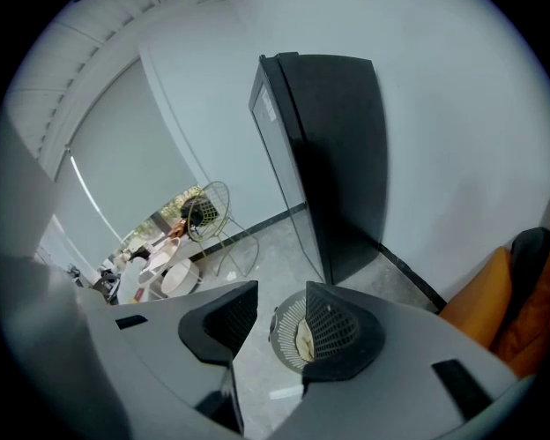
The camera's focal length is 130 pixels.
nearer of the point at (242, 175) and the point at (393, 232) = point at (393, 232)
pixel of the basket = (285, 327)
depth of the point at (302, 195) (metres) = 0.427
